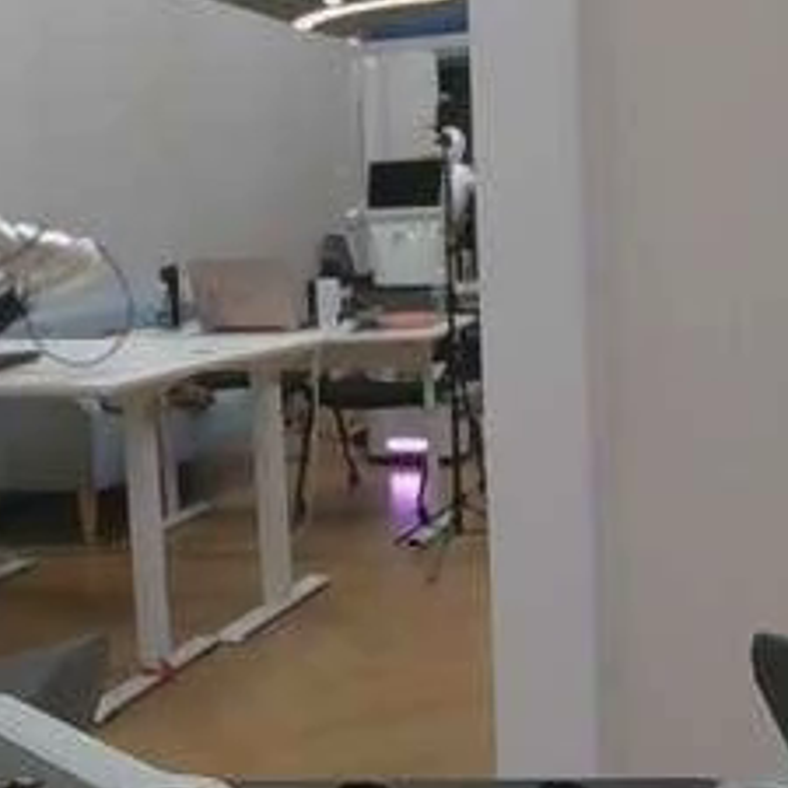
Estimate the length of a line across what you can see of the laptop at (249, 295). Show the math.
True size ≈ 33.9 cm
Edge pixels: (194, 295), (299, 295)
Apparent size = 299 - 194 = 105 px
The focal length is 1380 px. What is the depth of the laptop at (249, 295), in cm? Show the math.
Distance = focal length · true size / apparent size = 1380 · 33.9 / 105 = 445.5 cm
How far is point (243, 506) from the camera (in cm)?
503.5
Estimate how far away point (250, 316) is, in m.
4.446
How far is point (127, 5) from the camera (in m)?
5.707
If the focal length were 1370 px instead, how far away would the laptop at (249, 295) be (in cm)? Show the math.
Distance = focal length · true size / apparent size = 1370 · 33.9 / 105 = 442.3 cm
